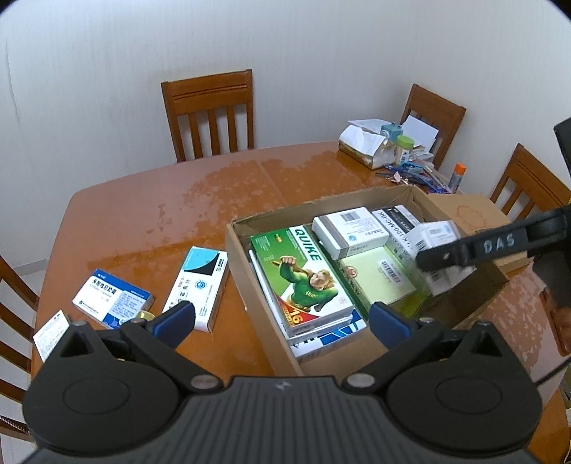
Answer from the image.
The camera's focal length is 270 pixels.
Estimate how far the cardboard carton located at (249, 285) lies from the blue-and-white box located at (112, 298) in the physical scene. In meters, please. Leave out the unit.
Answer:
0.211
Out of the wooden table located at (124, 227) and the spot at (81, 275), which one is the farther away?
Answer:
wooden table located at (124, 227)
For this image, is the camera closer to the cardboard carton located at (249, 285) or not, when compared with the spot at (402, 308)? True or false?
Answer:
True.
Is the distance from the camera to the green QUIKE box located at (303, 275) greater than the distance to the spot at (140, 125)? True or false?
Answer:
False.
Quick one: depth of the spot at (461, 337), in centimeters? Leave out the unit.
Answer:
7.9
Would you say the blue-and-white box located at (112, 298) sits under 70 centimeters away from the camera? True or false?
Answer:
True.
